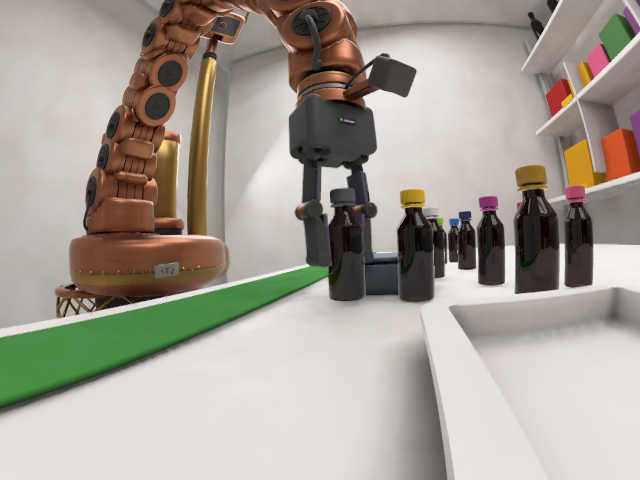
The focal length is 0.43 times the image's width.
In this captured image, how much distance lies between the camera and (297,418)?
0.07m

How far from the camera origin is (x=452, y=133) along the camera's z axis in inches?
65.99

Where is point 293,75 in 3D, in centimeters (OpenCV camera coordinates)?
(-2.5, -15.8, 23.3)

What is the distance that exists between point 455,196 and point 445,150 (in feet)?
1.07

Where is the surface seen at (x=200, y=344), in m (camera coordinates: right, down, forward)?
(-0.065, 0.057, 0.134)

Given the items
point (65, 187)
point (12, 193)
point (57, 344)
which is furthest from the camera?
point (65, 187)

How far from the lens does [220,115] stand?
238.1cm

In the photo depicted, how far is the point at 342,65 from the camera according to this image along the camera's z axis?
0.22m

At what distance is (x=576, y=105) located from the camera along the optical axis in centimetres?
92.2

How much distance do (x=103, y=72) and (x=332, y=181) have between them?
5.770 feet

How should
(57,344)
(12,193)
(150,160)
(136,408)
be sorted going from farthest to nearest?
1. (12,193)
2. (150,160)
3. (57,344)
4. (136,408)

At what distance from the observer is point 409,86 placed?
0.16 m

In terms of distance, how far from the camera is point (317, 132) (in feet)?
0.69

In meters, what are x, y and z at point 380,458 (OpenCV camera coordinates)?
(0.014, 0.052, 0.050)

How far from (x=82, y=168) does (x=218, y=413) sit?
170.0 cm

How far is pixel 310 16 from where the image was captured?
200 mm

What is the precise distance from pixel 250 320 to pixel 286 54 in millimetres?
2525

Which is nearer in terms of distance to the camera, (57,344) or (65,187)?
(57,344)

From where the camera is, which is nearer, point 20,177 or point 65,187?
point 20,177

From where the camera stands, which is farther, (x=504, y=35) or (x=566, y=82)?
(x=504, y=35)

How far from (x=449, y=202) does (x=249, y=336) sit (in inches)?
71.40

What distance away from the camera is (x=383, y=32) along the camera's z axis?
179.9 cm

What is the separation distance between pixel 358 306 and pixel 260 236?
1931 mm
